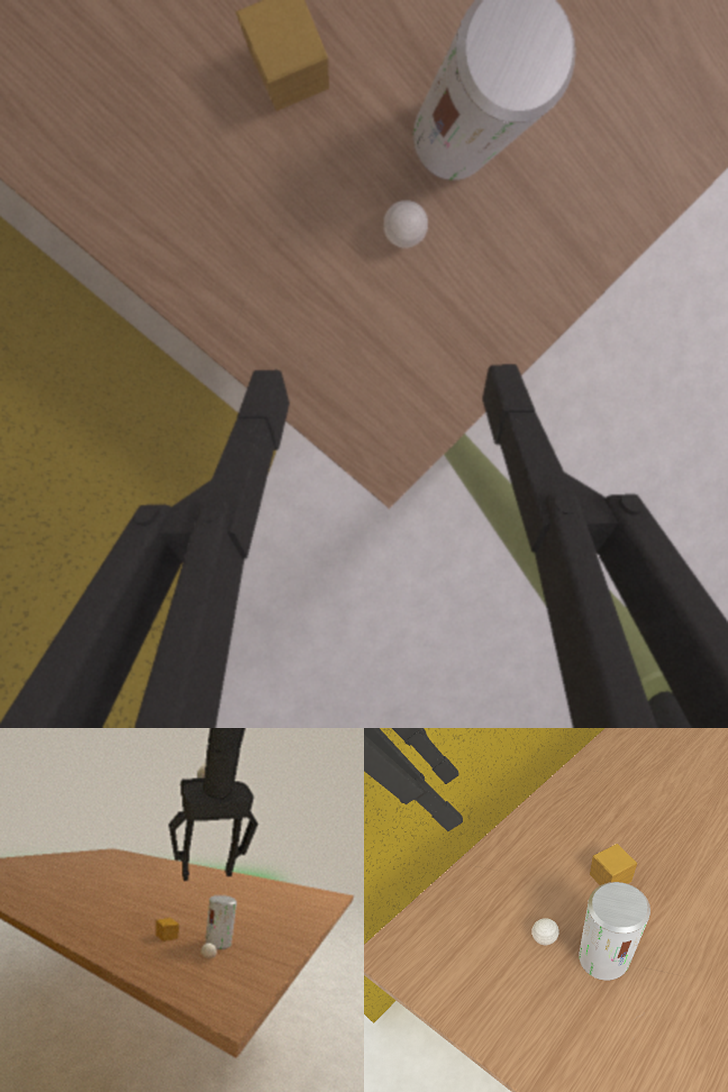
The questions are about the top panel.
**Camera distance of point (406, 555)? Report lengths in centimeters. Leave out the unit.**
126

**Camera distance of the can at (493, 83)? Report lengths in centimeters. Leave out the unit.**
20

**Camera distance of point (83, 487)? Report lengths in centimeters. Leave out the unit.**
57

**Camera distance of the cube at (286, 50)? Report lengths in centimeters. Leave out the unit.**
26

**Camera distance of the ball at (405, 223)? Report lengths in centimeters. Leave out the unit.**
30

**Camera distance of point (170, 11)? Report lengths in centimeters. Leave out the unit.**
29

